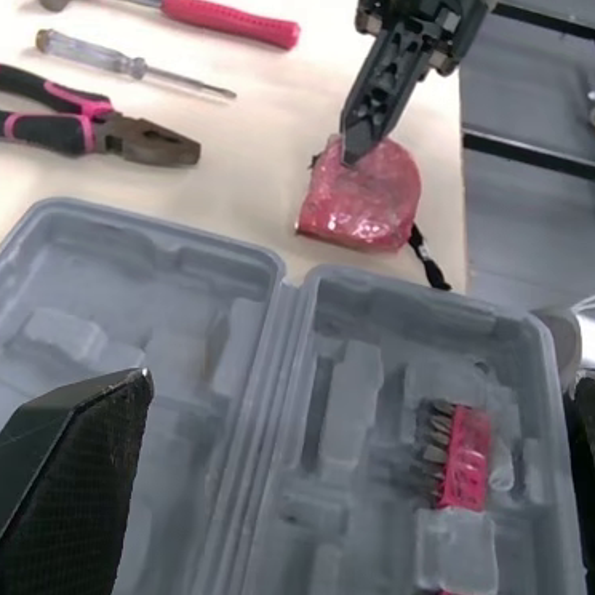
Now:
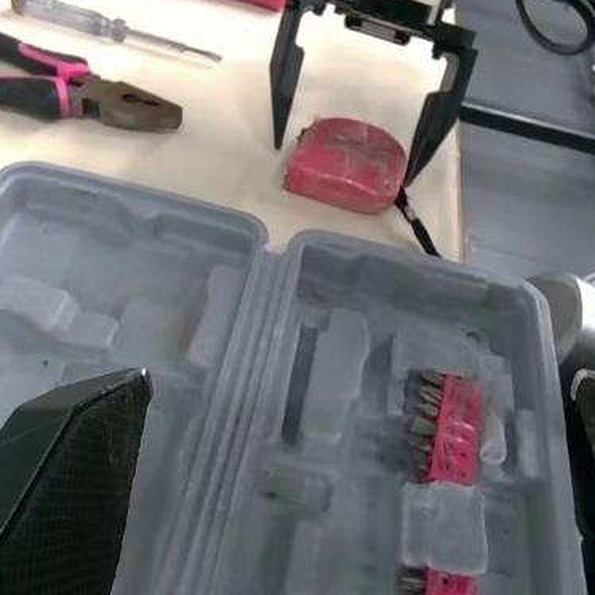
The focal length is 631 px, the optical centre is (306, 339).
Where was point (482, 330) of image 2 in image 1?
[489, 361]
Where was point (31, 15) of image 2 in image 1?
[55, 53]
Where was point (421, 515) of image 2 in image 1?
[434, 540]
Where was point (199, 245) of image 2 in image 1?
[219, 278]
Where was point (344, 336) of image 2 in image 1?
[359, 367]
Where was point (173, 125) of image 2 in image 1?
[192, 161]
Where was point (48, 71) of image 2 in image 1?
[73, 109]
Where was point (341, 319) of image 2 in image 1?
[356, 350]
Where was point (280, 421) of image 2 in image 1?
[300, 448]
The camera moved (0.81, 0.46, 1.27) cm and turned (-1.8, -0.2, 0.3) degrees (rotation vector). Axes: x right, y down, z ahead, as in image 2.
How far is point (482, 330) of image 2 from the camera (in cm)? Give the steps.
Same point in image 1: (489, 361)
Lens distortion: small
Corrected for the turn = (489, 361) rotated by (1.8, 0.2, -0.3) degrees = (491, 340)
Shift in y = 340 - 330 = 10 px
Pixels from centre = 340 - 339 = 1 px
Depth = (focal length · move down - pixels from centre · move ahead) / shift = (631 · 0.46 - 1 · 1.27) / 10 = (290.26 - 1.27) / 10 = 288.99 / 10 = 28.9 cm
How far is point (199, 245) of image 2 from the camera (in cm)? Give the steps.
Same point in image 1: (219, 278)
Lens distortion: small
Corrected for the turn = (219, 278) rotated by (1.8, 0.2, -0.3) degrees = (221, 258)
Shift in x = 221 - 199 = 22 px
Pixels from centre = 221 - 306 = -85 px
Depth = (focal length · move right - pixels from centre · move ahead) / shift = (631 · 0.81 - (-85) · 1.27) / 22 = (511.11 - (-107.95)) / 22 = 619.06 / 22 = 28.1 cm
